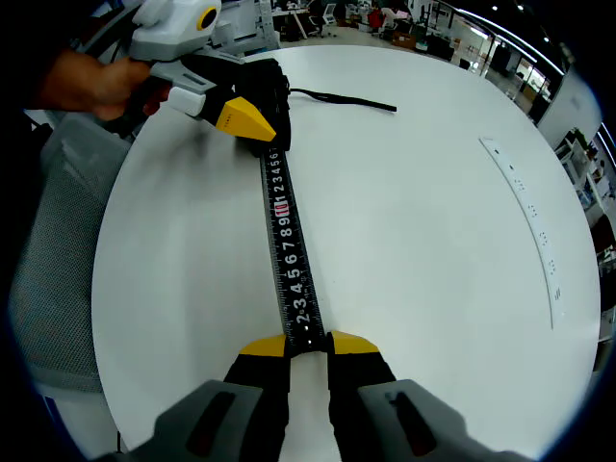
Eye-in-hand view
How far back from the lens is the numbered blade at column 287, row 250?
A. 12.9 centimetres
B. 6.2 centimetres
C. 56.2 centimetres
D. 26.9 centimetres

A

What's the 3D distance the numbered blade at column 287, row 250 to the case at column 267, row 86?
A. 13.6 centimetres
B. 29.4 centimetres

A

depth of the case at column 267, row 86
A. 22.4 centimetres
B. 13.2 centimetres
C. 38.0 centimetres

B

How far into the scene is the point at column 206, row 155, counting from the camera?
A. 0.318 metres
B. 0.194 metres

B

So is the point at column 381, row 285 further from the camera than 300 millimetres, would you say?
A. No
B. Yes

A

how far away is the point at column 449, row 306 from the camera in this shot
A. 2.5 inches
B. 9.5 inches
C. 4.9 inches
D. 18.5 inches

C

